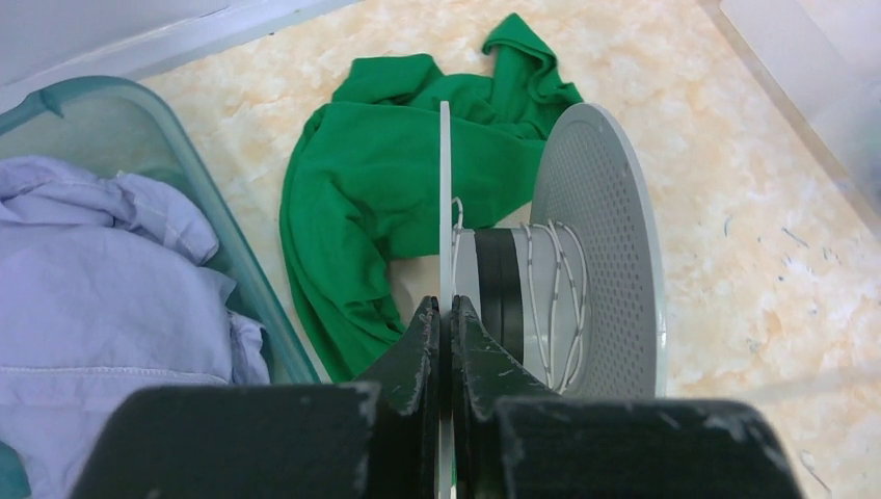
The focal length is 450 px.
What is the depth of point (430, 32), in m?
0.431
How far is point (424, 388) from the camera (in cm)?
7.7
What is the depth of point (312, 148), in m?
0.343
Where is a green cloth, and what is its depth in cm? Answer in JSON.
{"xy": [358, 194], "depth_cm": 33.0}
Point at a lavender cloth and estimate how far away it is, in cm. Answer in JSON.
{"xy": [117, 321], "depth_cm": 30.0}
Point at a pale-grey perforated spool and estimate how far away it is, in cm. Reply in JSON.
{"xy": [591, 192], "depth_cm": 17.9}
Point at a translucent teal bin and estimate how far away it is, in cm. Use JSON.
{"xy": [96, 122], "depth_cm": 34.8}
